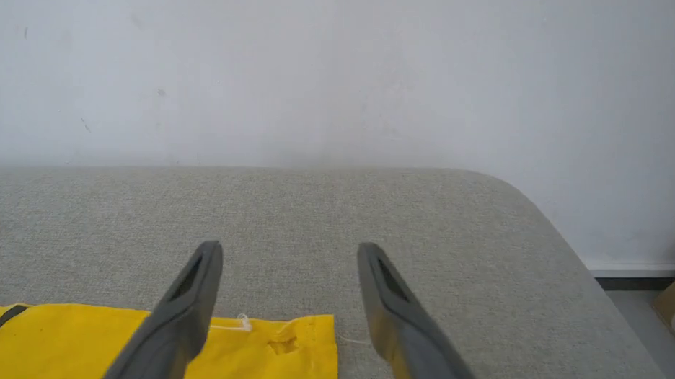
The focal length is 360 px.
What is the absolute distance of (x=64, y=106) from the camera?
450mm

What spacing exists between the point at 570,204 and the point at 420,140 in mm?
285

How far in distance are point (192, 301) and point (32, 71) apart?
20.98 inches

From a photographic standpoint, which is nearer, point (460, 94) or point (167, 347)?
point (167, 347)

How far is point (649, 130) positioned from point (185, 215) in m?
0.62

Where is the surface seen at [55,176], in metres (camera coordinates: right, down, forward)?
(-0.314, -0.015, 0.358)

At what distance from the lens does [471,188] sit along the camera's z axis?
0.41 m

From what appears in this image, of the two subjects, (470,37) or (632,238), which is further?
(632,238)

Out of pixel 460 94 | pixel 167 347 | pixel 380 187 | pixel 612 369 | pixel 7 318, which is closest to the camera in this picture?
pixel 167 347

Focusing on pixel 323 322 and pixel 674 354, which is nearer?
pixel 323 322

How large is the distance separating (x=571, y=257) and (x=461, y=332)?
160 millimetres

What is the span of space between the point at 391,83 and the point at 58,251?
40.5 cm

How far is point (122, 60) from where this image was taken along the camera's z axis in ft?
1.38

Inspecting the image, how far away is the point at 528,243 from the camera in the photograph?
34.4 cm

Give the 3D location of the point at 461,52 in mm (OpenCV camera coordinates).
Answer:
(145, -163, 450)

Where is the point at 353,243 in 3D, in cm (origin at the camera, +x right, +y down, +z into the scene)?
(1.3, 4.7, 30.7)

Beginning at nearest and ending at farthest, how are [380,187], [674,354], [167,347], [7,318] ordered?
[167,347]
[7,318]
[380,187]
[674,354]

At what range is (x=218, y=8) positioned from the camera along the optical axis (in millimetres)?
397

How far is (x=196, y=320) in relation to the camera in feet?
0.25

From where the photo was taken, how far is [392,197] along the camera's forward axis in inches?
14.82

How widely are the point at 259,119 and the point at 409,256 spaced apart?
29.2 centimetres

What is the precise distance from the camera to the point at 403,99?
0.48 meters

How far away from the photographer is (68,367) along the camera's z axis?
0.616 ft
